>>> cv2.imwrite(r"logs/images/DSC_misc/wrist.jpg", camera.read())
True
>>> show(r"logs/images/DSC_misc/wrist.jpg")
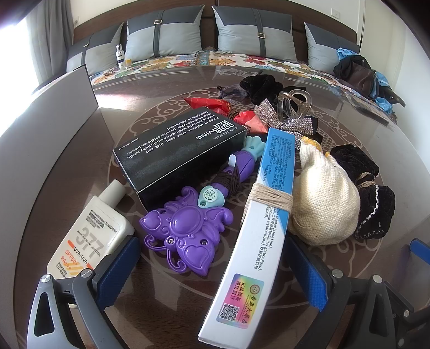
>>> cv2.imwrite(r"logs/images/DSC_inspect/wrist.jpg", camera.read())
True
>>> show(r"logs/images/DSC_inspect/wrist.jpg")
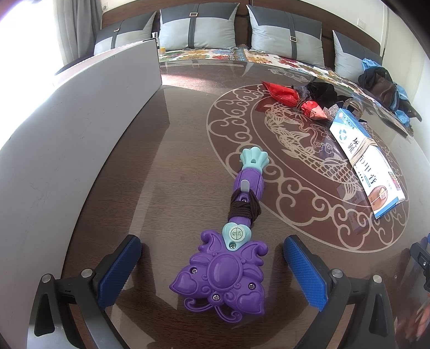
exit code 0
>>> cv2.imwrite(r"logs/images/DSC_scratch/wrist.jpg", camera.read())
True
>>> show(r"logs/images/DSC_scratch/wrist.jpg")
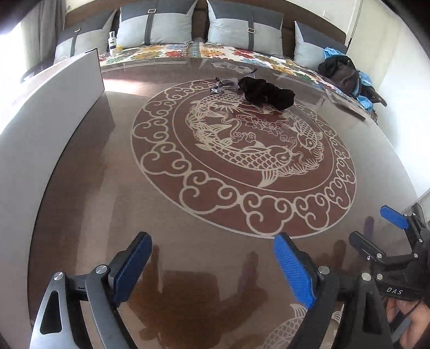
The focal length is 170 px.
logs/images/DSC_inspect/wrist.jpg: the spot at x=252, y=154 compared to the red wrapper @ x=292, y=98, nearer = The spot at x=252, y=154.
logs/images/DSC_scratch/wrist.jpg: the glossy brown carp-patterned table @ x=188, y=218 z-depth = 14.1 cm.
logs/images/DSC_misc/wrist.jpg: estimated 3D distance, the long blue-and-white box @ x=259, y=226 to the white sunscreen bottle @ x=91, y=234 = 11.3 cm.
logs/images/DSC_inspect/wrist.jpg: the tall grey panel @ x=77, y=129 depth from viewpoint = 11.0 cm.
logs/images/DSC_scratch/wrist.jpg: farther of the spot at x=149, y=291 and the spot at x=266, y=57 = The spot at x=266, y=57.
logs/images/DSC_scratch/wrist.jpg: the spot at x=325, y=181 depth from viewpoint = 19.1 cm.
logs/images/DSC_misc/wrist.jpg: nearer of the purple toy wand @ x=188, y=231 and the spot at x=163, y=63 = The purple toy wand @ x=188, y=231.
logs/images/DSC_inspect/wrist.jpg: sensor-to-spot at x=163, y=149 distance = 17.1 cm.
